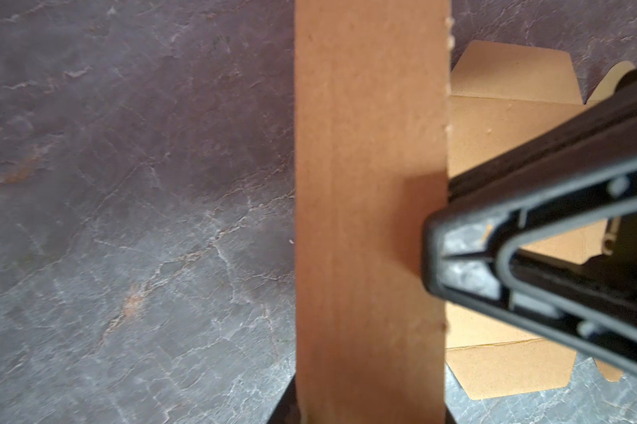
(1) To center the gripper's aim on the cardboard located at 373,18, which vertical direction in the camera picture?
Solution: Direction: up.
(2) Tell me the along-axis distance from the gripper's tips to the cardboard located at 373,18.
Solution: About 1.4 centimeters.
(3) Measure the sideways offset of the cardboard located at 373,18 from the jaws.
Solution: Something like 0.4 centimeters to the right.
